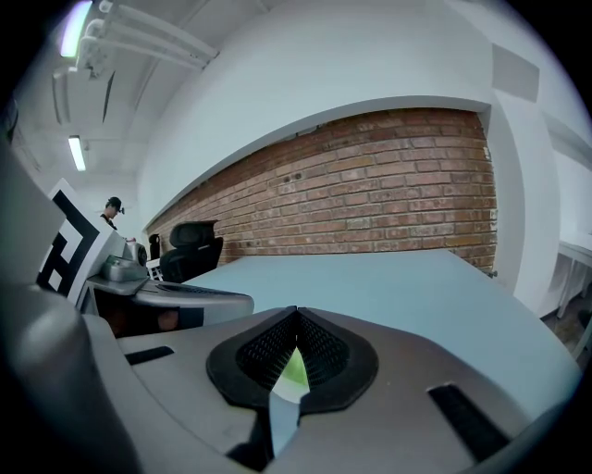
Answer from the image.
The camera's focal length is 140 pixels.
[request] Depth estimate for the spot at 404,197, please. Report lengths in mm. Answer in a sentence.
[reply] The camera is separated from the spot at 404,197 by 514 millimeters.
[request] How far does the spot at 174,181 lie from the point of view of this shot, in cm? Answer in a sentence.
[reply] The spot at 174,181 has a depth from the camera of 109.6 centimeters.
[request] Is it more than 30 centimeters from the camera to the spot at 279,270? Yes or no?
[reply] Yes.
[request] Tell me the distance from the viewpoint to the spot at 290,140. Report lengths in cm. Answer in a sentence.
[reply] The camera sees the spot at 290,140 at a depth of 67.9 centimeters.
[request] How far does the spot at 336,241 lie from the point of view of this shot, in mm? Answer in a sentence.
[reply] The spot at 336,241 appears at a camera distance of 686 millimeters.
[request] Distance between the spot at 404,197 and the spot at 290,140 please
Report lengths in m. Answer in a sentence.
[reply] The spot at 404,197 and the spot at 290,140 are 0.647 meters apart.
